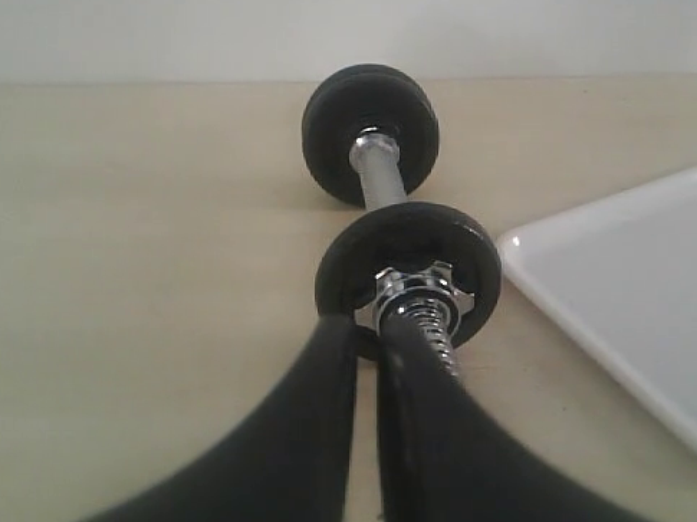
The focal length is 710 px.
Would you say the spot at pixel (338, 275) is behind the spot at pixel (233, 112), depth-wise, from the camera's view? Write 1 for yes and 0 for no.
Answer: 0
Tell me the distance between the camera and the spot at pixel (598, 186). Use cm.
Answer: 50.4
how far the spot at pixel (598, 186) from the spot at pixel (233, 112)
Use cm.
Answer: 31.8
Which is closer to where the photo was taken from, the spot at pixel (640, 209) or the spot at pixel (630, 138)?
Answer: spot at pixel (640, 209)
